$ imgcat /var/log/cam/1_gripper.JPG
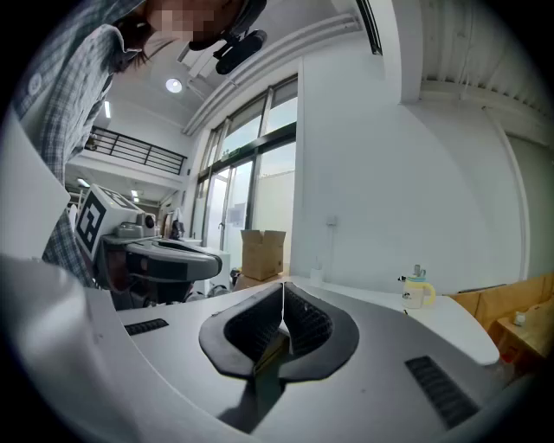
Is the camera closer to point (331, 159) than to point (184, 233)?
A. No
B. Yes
B
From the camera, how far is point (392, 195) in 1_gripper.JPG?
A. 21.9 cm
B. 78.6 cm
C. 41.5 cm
B
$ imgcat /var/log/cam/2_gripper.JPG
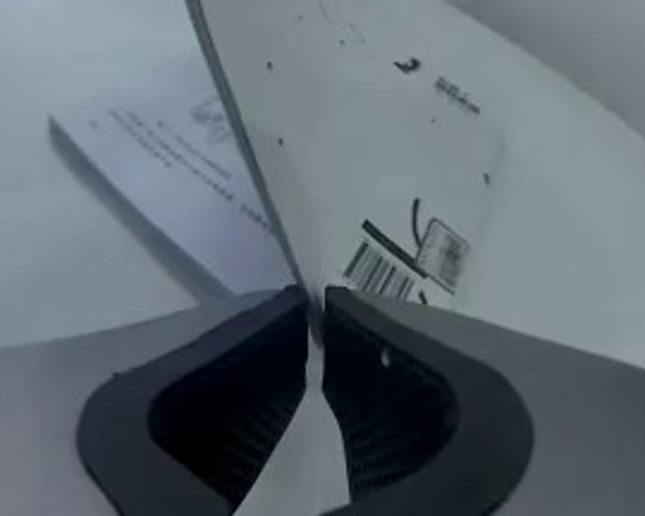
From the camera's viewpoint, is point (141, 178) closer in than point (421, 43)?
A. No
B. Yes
B
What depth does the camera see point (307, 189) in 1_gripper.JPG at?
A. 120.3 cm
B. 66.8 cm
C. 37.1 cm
A
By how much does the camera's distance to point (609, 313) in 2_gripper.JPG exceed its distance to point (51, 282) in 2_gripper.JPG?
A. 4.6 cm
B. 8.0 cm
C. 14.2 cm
B
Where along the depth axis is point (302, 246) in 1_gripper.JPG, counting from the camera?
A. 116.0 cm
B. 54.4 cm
A
